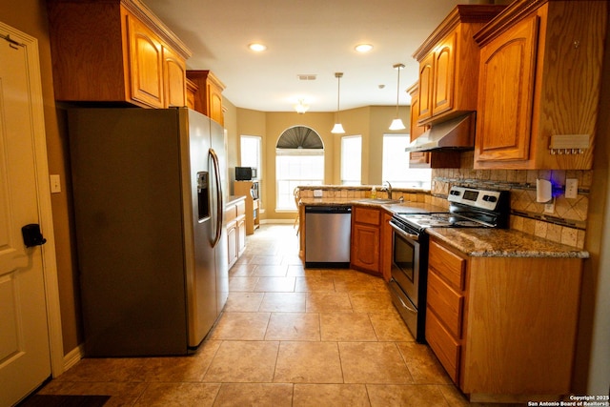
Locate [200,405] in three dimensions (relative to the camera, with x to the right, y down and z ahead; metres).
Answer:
(-0.60, 1.15, 1.72)

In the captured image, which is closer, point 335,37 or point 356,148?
point 335,37

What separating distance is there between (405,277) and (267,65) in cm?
312

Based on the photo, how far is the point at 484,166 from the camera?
209 centimetres

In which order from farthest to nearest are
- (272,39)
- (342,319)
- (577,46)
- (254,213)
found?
(254,213), (272,39), (342,319), (577,46)

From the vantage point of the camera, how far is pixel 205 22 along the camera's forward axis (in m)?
2.75

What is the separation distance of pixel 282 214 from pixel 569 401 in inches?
242

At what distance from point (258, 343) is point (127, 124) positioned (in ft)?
5.99

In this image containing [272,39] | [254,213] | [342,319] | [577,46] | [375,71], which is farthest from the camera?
[254,213]

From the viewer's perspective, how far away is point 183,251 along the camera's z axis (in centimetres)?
209

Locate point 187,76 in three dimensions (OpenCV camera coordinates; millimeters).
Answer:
(-1394, -1501, 3557)

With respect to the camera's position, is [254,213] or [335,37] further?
[254,213]

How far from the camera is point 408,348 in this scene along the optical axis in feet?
7.37

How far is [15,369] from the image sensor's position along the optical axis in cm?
169

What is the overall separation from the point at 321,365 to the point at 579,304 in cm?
153

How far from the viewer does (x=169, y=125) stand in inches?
78.6

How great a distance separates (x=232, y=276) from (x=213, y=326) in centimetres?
121

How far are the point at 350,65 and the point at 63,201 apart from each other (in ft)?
11.3

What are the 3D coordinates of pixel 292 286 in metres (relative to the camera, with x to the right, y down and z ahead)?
(-0.15, 0.94, 3.42)

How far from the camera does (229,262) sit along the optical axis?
12.6 ft

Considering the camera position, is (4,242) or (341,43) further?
(341,43)

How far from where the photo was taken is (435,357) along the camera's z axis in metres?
2.14

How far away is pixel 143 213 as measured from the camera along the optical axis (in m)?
2.06
